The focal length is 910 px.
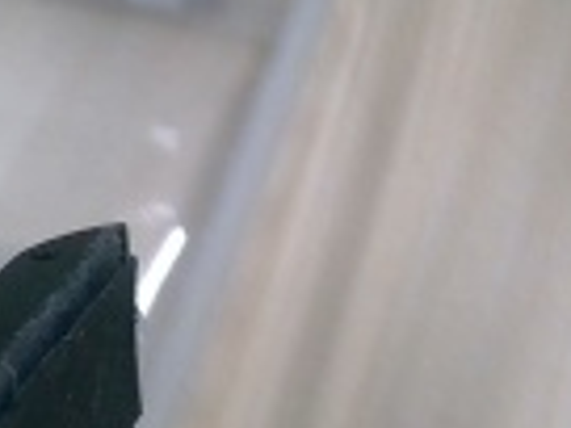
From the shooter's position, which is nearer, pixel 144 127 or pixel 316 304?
pixel 316 304

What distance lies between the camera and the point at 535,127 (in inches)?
9.25

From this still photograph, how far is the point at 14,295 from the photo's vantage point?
8.1 cm

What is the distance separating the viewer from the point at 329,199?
226mm

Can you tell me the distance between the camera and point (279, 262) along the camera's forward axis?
8.58 inches

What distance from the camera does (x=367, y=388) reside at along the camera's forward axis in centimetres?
20.1

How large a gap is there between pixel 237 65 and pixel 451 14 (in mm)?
62

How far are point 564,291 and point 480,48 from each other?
7.6 cm

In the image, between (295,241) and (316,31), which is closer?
(295,241)

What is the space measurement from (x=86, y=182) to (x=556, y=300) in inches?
4.62

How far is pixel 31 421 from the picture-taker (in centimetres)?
7.2

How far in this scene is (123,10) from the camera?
258mm

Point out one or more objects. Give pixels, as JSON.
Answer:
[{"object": "box wall", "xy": [283, 39]}]

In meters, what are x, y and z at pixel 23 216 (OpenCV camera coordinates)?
(-0.062, 0.001, 0.226)

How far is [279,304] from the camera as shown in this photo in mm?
212

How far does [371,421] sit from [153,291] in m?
0.059

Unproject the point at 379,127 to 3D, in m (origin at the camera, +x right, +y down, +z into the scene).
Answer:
(0.025, -0.022, 0.237)
